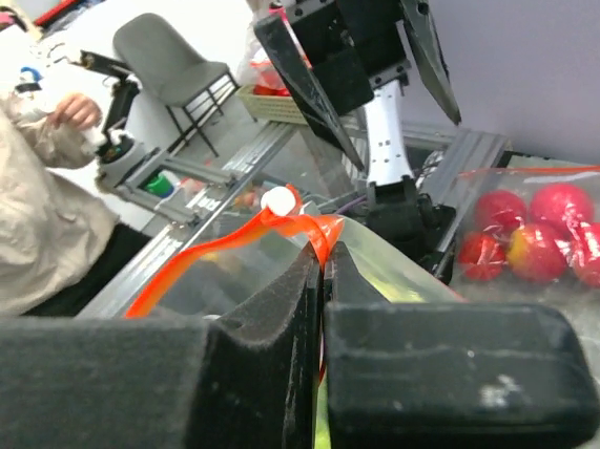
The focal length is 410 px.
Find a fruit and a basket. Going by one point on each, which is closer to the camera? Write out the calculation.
Fruit: at (481, 259), depth ~ 53.9 cm
Basket: at (278, 108), depth ~ 99.3 cm
Depths: 53.9 < 99.3
Answer: fruit
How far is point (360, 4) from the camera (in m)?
0.294
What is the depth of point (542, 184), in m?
0.603
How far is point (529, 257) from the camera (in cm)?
51.3
